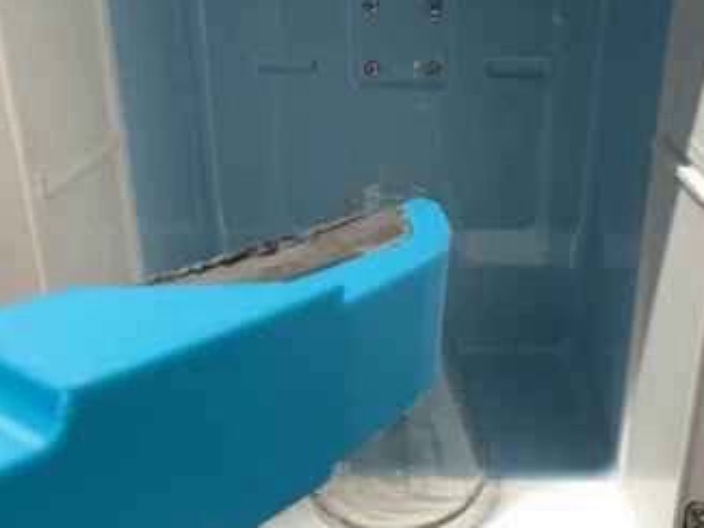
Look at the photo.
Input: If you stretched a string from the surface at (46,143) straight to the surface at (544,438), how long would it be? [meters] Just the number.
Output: 0.25
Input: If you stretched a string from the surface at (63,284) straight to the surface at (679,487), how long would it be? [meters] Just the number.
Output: 0.22
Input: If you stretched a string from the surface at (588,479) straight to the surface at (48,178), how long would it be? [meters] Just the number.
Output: 0.25
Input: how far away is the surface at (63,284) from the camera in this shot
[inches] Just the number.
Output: 12
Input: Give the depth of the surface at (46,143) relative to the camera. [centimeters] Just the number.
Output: 30
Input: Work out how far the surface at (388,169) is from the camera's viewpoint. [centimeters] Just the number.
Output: 48
